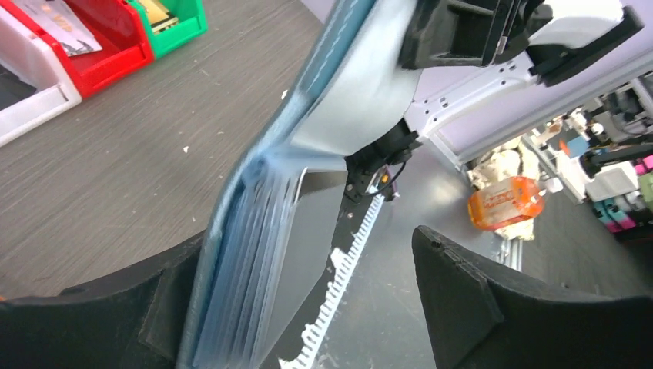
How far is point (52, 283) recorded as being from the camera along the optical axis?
339mm

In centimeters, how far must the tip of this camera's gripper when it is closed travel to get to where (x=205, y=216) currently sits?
35.1

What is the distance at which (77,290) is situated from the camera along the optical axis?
7.4 centimetres

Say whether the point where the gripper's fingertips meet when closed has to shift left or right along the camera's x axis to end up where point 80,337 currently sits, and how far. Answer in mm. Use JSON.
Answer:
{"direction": "left", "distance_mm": 40}

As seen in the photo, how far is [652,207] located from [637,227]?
0.320 m

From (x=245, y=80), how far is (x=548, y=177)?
4.110 ft

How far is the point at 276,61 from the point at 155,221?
399 millimetres

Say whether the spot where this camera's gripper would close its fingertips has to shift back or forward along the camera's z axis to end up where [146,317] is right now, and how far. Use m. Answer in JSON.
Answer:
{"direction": "back", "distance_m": 0.073}

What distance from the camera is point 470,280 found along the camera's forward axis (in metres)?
0.089

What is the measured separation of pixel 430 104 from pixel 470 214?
1.376 feet

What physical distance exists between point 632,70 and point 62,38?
37.45 inches

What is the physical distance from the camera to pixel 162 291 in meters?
0.083

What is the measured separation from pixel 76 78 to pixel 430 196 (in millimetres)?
683

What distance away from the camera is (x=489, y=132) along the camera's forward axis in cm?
84.9

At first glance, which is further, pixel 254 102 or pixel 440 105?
pixel 254 102

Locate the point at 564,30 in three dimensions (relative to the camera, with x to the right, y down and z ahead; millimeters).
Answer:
(257, -169, 355)

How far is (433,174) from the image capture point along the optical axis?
82.7 cm

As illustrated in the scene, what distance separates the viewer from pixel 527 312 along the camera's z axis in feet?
0.210

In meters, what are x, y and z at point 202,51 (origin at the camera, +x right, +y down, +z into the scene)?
(-0.211, -0.232, 0.566)

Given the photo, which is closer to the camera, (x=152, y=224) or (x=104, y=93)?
(x=152, y=224)

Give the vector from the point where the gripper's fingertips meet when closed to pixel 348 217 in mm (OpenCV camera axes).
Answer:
(43, 37, 454)

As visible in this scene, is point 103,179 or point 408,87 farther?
point 103,179

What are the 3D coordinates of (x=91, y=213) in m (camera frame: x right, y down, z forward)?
(-0.273, 0.031, 0.383)

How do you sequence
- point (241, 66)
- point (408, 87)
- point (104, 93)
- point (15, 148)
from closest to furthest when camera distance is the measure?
point (408, 87), point (15, 148), point (104, 93), point (241, 66)

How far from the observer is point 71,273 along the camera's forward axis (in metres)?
0.351

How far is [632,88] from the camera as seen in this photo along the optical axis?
2.509 ft

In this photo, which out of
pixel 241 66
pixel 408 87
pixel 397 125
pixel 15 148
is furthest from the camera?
pixel 241 66
